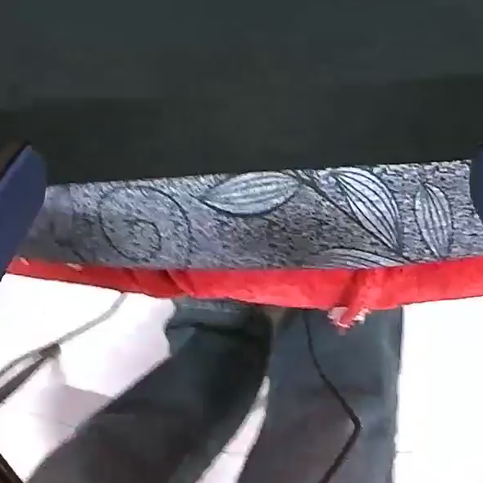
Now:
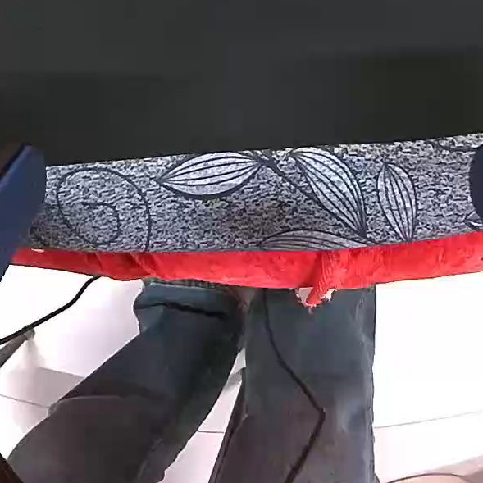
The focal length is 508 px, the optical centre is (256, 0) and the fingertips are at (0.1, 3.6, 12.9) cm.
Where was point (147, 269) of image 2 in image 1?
[182, 287]
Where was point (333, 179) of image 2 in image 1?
[372, 199]
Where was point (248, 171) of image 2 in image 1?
[289, 190]
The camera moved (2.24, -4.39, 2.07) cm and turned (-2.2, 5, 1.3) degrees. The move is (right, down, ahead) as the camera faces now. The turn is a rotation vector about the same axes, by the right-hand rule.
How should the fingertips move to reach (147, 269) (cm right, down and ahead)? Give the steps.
Match in image 1: (182, 287)
Lens distortion: too large to triangulate
Estimated depth ≈ 28.3 cm
Right of the camera ≈ -6.9 cm
Down from the camera ≈ 17.0 cm
From the fingertips = (right, down, depth) − fingertips = (-6.9, 17.0, 28.3) − (0.1, 3.6, 12.9) = (-7.0, 13.4, 15.4) cm
If I closed now, would that point be between the fingertips? no
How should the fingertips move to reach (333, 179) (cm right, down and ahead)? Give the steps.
Match in image 1: (372, 199)
Lens distortion: too large to triangulate
Estimated depth ≈ 22.9 cm
Right of the camera ≈ 3.7 cm
Down from the camera ≈ 8.6 cm
From the fingertips = (right, down, depth) − fingertips = (3.7, 8.6, 22.9) − (0.1, 3.6, 12.9) = (3.6, 5.0, 10.0) cm
If I closed now, would that point be between the fingertips? no
